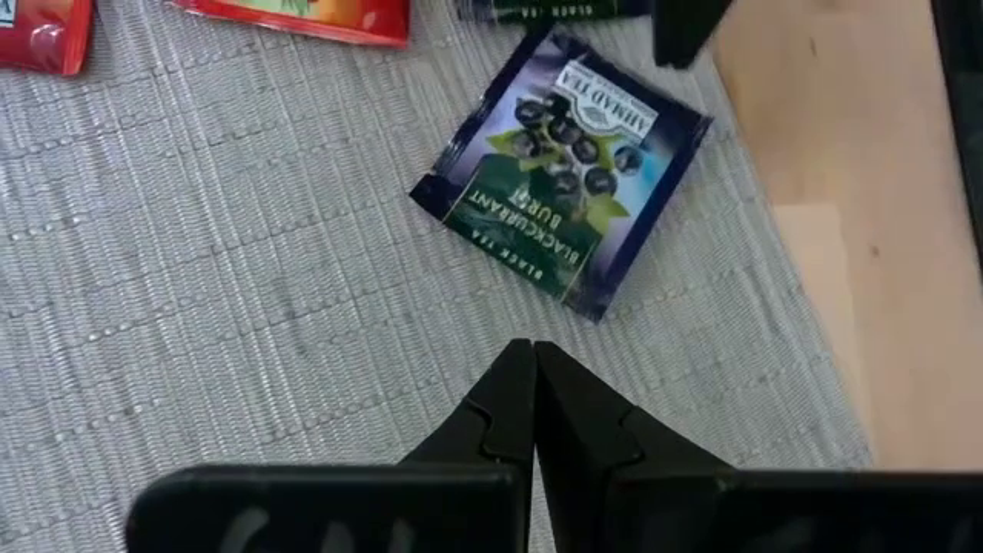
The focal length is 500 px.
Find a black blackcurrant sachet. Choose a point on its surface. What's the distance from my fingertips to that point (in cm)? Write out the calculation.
Where the fingertips would meet: pixel (542, 368), depth ~ 11.0 cm
Black blackcurrant sachet: pixel (561, 171), depth ~ 14.9 cm
Ahead = object depth - fingertip depth = 14.9 - 11.0 = 3.9 cm
Right of the fingertips ~ 0.9 cm
Down from the fingertips ~ -5.2 cm
Straight-line distance = sqrt(ahead**2 + right**2 + down**2) = sqrt(3.9**2 + 0.9**2 + (-5.2)**2) = 6.6 cm
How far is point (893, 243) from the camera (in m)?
0.163
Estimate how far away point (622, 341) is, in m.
0.147
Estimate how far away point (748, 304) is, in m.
0.154
